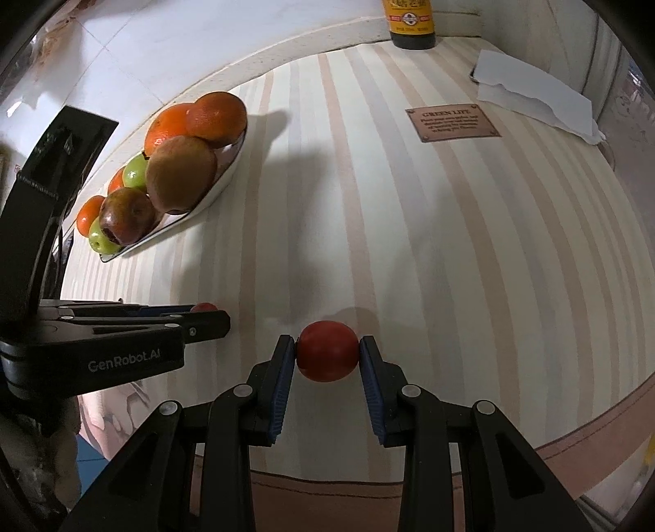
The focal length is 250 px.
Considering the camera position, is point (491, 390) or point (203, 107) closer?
point (491, 390)

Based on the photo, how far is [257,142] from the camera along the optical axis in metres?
0.23

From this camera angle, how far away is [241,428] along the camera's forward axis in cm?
6.0

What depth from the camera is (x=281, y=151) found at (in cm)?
20.9

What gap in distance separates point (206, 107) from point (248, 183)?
81 mm

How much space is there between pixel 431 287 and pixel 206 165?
182 mm

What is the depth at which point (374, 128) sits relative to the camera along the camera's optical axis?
185mm

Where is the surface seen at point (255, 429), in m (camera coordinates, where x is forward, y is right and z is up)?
(0.062, -0.020, -0.043)

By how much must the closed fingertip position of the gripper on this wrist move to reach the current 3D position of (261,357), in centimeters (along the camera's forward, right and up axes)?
(2.8, -4.3, -1.5)

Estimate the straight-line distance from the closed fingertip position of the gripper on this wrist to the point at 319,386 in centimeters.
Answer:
3.0

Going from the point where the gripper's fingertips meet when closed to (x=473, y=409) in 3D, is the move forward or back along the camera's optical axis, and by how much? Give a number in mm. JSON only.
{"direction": "back", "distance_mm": 69}

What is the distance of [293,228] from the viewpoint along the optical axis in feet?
0.59

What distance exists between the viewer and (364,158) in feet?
0.58

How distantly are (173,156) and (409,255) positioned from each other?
180 millimetres

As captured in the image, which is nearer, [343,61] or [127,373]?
[127,373]

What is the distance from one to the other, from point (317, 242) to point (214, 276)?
0.292 ft

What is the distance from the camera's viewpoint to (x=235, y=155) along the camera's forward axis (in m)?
0.18

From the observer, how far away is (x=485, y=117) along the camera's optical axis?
6.19 inches

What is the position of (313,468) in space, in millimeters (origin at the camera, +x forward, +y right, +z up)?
(125, -8, -119)

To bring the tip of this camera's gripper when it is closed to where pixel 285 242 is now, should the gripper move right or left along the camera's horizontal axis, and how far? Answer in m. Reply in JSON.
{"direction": "left", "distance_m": 0.029}

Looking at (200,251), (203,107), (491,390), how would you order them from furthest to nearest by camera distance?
1. (200,251)
2. (203,107)
3. (491,390)

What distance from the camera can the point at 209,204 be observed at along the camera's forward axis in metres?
0.21

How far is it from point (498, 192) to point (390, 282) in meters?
0.10

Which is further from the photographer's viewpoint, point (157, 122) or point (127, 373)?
point (157, 122)

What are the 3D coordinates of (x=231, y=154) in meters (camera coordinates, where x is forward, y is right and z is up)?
(0.186, -0.080, 0.105)

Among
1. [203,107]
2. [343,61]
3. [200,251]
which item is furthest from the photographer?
[343,61]

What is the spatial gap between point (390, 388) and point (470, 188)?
144 mm
